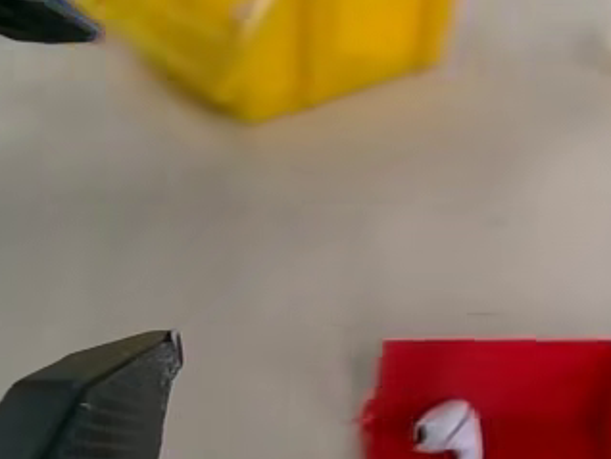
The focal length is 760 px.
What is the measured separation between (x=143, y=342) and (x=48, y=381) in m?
0.02

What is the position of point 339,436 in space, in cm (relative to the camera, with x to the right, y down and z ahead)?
(1.1, 6.6, 23.7)

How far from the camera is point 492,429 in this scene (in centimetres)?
23.1

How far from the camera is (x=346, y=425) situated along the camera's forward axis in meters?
0.24

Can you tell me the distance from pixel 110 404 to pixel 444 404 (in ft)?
0.52

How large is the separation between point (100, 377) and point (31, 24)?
0.20 metres

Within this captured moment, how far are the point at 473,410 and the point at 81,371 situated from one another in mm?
167

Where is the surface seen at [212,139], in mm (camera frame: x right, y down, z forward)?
(-47, -46, 403)

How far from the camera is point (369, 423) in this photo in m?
0.23

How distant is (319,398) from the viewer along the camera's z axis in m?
0.25

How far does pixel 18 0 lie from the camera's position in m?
0.25

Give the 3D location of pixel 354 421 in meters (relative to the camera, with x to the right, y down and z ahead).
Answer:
(0.016, 0.062, 0.242)

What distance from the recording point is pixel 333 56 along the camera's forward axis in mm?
387

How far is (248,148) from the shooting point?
398mm

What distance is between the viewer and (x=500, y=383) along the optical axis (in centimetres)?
22.2

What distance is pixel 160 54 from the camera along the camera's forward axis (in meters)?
0.39
